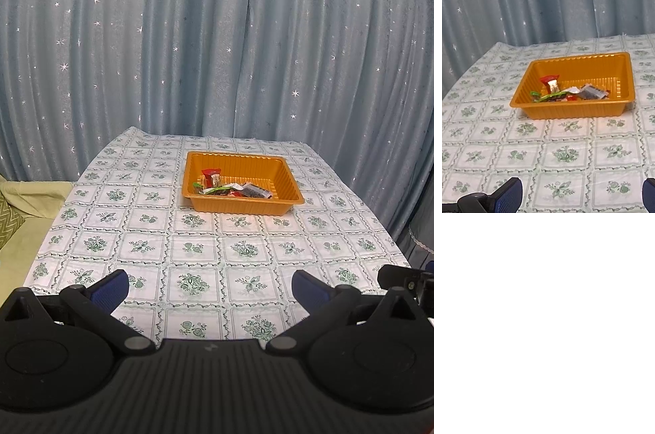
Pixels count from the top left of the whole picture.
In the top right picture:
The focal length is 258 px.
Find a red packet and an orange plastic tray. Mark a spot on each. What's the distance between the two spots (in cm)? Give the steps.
Red packet: at (549, 81), depth ≈ 65.3 cm
Orange plastic tray: at (625, 75), depth ≈ 60.8 cm
Offset across the image ≈ 18.9 cm
Depth offset = 65.3 - 60.8 = 4.5 cm
Distance = √(offset across the image² + depth offset²) = √(18.9² + 4.5²) = 19.4 cm
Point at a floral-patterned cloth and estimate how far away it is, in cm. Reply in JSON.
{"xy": [611, 154], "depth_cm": 49.1}
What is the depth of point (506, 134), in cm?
58.3
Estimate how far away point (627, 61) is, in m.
0.634
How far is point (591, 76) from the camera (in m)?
0.709
